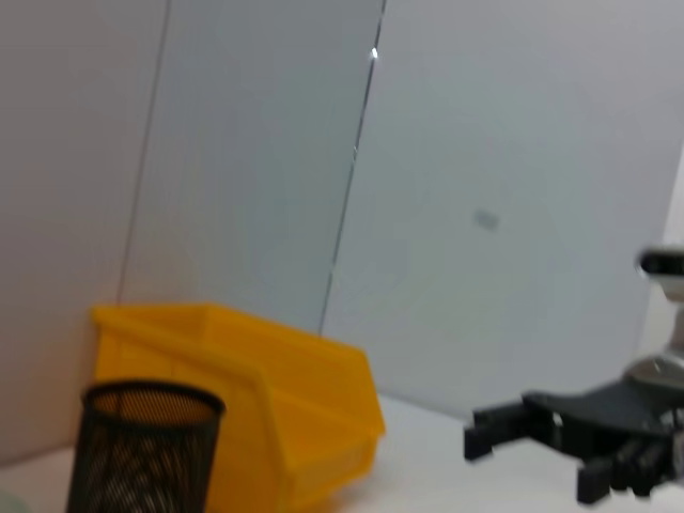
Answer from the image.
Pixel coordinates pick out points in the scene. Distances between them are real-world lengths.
<question>How far apart, point to point, are pixel column 28, row 136 and pixel column 218, row 25?</question>
<answer>22.7cm</answer>
<question>From the camera, how far is pixel column 330, row 63?</question>
<answer>80.4cm</answer>
<question>How much farther off is pixel column 179, row 82 than pixel column 45, row 56?</question>
<answer>12.1cm</answer>
